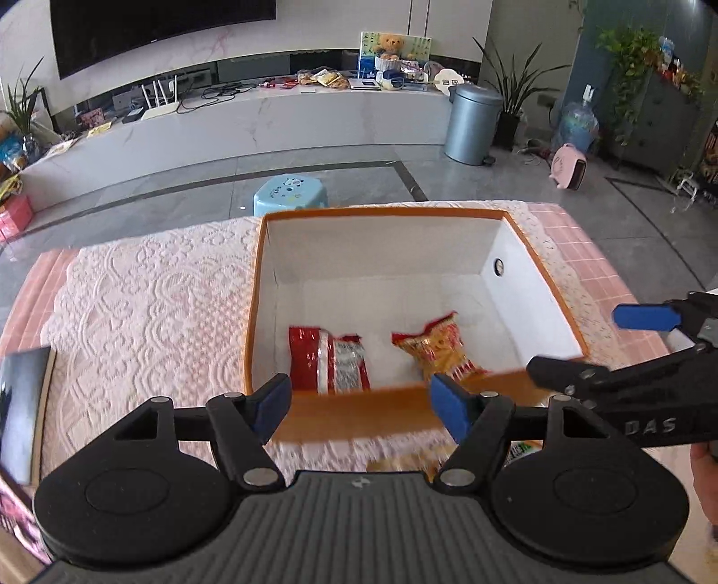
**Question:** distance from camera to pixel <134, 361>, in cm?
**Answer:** Around 35 centimeters.

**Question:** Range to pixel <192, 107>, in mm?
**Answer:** Looks like 1248 millimeters.

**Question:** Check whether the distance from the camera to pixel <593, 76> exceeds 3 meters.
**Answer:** No

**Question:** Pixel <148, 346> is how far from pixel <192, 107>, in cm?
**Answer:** Somewhere around 142 centimeters.

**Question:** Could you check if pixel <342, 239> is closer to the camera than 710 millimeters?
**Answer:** Yes

